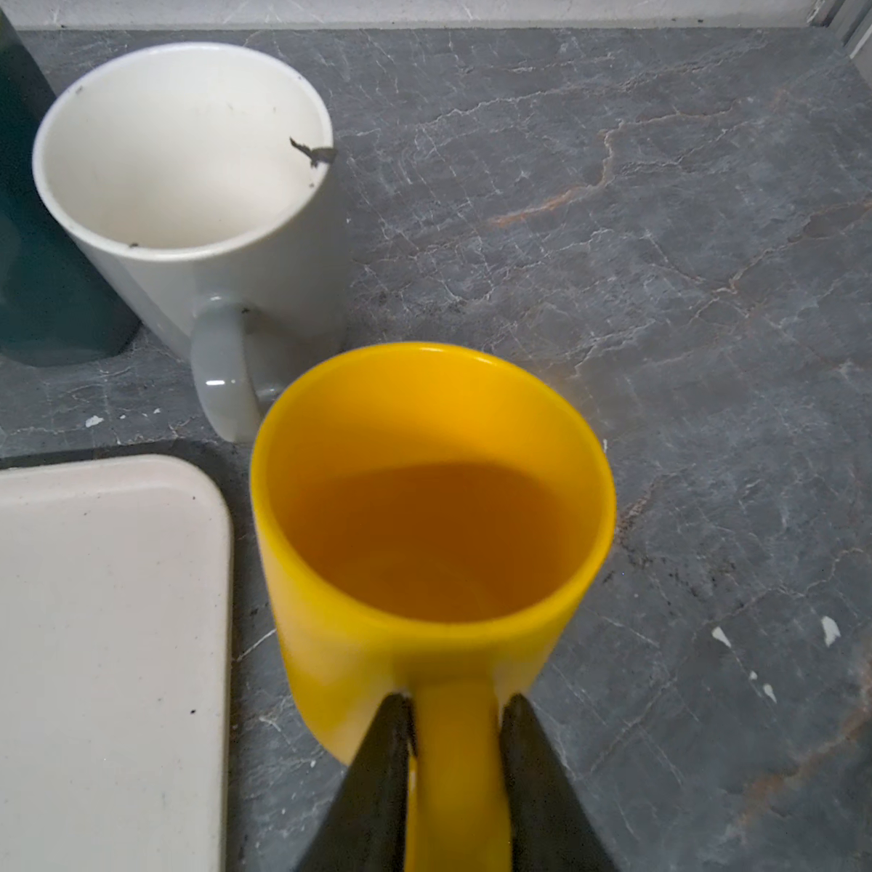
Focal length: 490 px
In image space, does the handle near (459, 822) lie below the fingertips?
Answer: Yes.
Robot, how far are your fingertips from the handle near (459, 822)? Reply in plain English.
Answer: Straight-line range from the fingertips to the handle near (459, 822): 2.7 centimeters.
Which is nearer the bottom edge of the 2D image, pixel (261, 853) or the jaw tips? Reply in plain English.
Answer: Pixel (261, 853) is nearer the bottom of the 2D image than the jaw tips.
